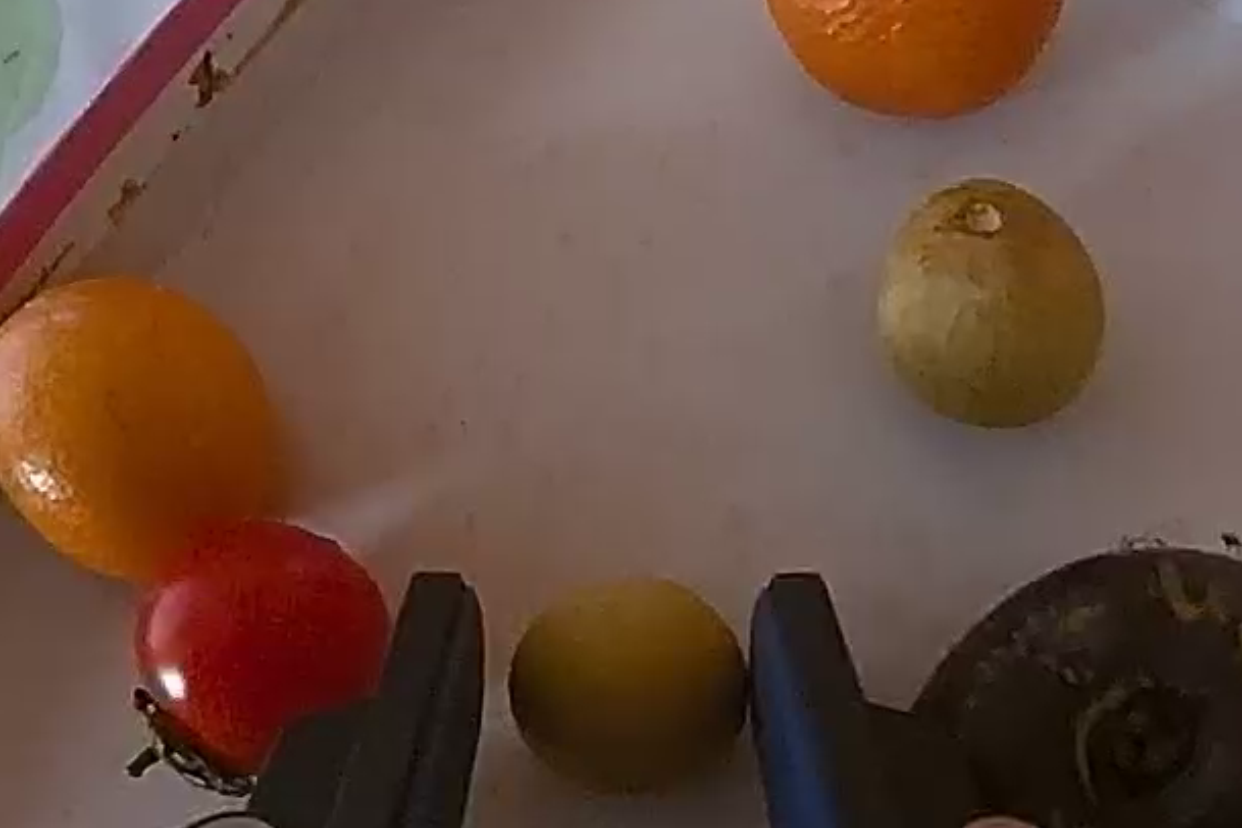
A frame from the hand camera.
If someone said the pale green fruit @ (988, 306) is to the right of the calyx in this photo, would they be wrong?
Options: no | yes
no
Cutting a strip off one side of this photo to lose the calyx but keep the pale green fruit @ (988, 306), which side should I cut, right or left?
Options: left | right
left
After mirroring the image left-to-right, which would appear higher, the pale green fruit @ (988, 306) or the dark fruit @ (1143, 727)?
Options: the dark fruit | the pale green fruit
the pale green fruit
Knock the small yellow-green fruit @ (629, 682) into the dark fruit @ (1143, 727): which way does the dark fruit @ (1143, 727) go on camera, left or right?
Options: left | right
right
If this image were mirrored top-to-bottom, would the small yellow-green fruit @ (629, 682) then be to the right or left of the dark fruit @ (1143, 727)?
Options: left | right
left
